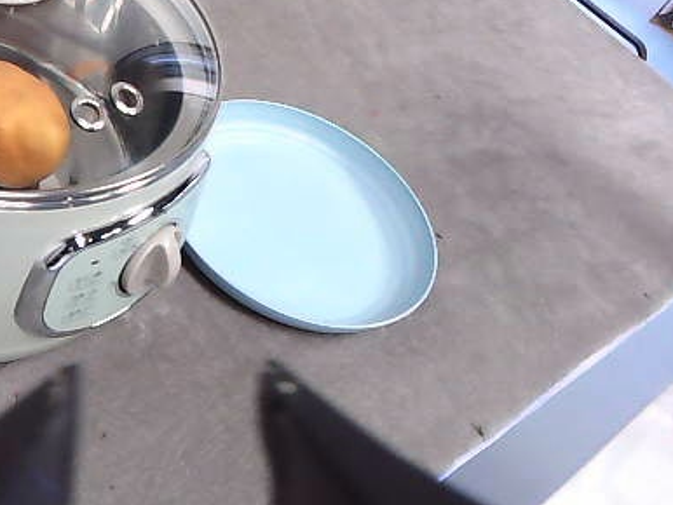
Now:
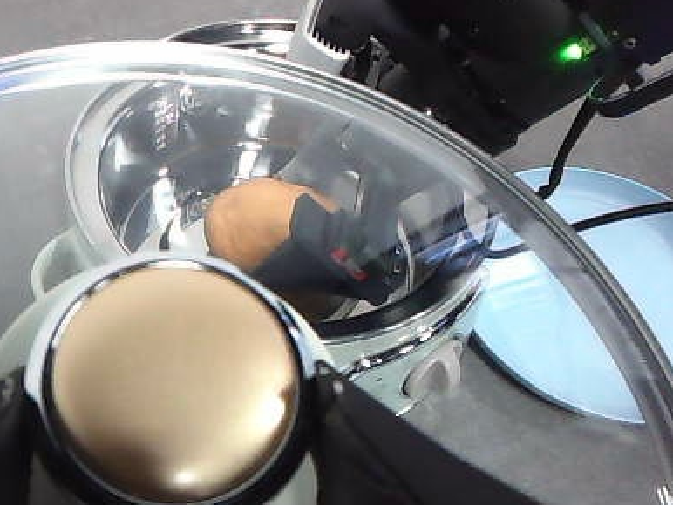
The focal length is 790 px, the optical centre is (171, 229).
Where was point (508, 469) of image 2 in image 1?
[218, 382]
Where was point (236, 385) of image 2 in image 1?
moved
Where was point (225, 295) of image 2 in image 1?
moved
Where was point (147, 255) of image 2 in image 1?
moved
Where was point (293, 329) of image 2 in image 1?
moved
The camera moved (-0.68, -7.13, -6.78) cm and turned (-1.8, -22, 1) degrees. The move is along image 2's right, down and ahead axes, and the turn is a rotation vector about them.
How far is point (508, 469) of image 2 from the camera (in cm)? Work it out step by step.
In image 1: (218, 382)
Lens distortion: small
Without the rotation = (218, 382) rotated by (1.8, 22, -1) degrees = (548, 367)
Shift in y = 367 − 469 = -102 px
Pixels from centre = 367 − 229 = 138 px
Depth = (focal length × move down − pixels from centre × move ahead) ÷ shift = (790 × (-7.13) − 138 × (-6.78)) ÷ (-102) = (-5632.7 − (-935.64)) ÷ (-102) = -4697.06 ÷ (-102) = 46.0 cm
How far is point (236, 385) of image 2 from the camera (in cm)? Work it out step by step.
In image 1: it moved, so can't triangulate
Depth by eye ≈ 11.0 cm
